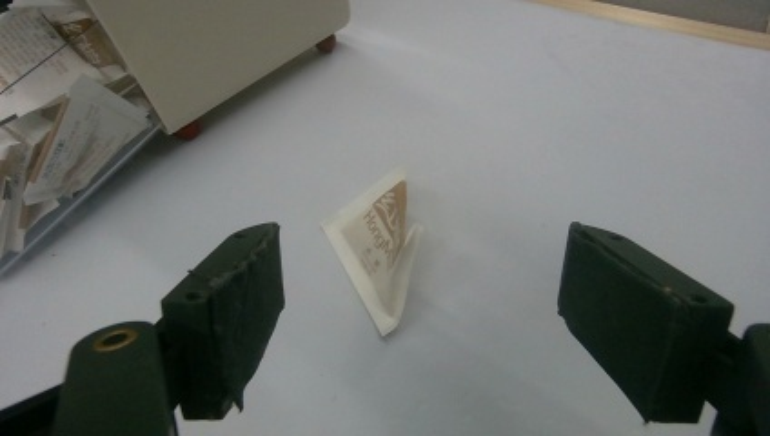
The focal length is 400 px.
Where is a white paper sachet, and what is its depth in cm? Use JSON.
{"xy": [373, 240], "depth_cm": 17.8}
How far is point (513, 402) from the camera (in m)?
0.15
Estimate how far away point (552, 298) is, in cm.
17.0
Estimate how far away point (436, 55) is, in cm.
28.8
